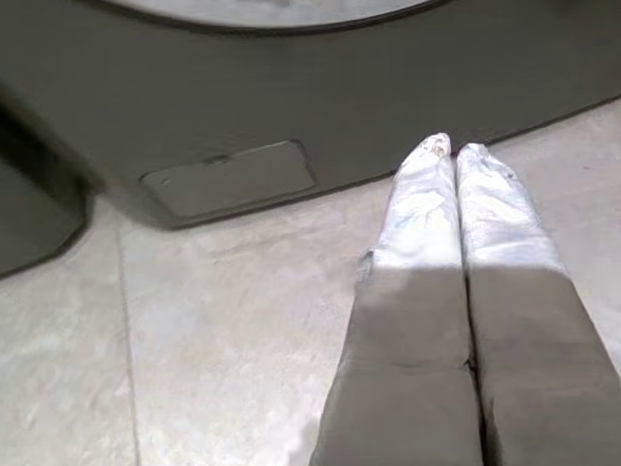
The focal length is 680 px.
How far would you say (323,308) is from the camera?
0.76m

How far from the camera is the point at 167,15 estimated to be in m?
0.50

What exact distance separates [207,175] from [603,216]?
0.43m

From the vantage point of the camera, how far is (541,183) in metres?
0.77

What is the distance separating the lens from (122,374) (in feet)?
2.56

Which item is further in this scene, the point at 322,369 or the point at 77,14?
the point at 322,369

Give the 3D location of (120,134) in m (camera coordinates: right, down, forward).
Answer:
(-0.167, -0.088, 0.625)

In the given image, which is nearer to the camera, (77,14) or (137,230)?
(77,14)

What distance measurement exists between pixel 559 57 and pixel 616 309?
0.889 feet

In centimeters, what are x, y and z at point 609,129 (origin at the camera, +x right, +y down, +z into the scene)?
(35.3, -12.3, 77.5)

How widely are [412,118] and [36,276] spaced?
0.48m

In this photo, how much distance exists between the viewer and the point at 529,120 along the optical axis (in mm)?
756

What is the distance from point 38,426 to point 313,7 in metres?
0.55

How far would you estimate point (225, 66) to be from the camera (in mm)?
564

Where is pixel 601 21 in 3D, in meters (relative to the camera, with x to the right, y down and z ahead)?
(0.279, -0.204, 0.626)

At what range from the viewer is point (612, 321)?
697 millimetres

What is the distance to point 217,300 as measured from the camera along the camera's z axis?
0.79m

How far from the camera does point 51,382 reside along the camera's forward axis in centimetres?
79.4

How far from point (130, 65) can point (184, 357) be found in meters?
0.35

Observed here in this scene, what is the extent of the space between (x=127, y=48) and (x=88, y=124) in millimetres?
102

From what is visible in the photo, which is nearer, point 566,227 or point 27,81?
point 27,81
